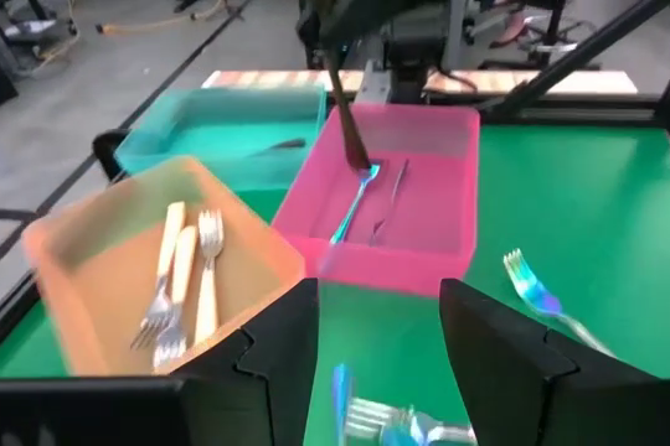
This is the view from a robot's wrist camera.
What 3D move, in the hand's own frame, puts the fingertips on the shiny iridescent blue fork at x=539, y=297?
Right 6.8 inches, down 5.3 inches and forward 9.1 inches.
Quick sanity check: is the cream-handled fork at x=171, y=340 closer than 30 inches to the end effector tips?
Yes.
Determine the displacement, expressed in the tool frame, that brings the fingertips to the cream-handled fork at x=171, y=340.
Left 6.5 inches, down 6.5 inches and forward 8.1 inches.
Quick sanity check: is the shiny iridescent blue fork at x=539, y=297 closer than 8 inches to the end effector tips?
No.
